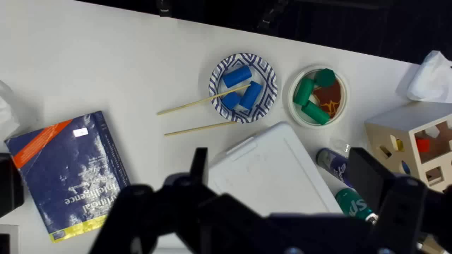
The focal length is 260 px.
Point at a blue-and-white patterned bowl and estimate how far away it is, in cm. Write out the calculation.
Position in the image: (270, 84)
Edges: (243, 53), (243, 123)
Span in pixels = 123 − 53 = 70 px
Real span ≈ 15.2 cm
Depth = focal length × real span / span in pixels = 260 × 15.2 / 70 = 56.5 cm
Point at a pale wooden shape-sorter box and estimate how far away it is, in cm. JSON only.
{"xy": [411, 151], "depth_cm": 50.2}
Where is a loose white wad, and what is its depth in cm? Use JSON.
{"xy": [431, 79], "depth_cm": 62.5}
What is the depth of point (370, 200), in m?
0.13
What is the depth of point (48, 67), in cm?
55.1
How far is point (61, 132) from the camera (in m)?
0.53
